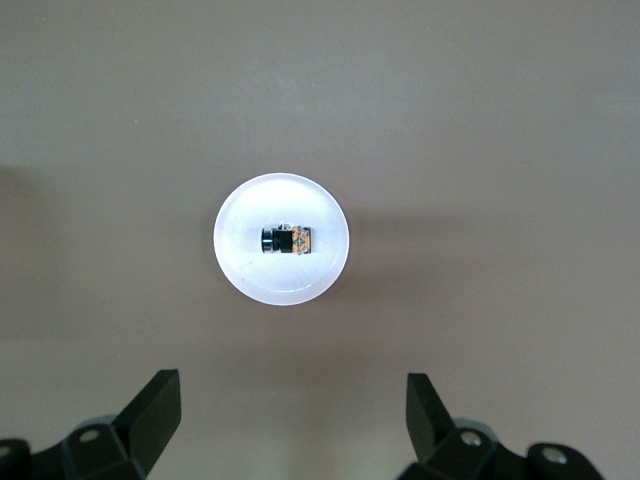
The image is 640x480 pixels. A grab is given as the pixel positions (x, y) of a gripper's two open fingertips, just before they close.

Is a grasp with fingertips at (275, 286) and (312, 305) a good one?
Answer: No

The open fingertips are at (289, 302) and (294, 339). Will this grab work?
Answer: No

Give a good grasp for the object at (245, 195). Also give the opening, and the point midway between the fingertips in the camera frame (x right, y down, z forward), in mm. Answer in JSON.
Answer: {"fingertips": [[317, 262], [346, 281]], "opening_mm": 50, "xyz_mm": [13, 43, 550]}

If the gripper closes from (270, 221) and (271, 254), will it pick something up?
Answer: Yes

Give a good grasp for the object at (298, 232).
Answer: [[287, 256], [288, 217]]

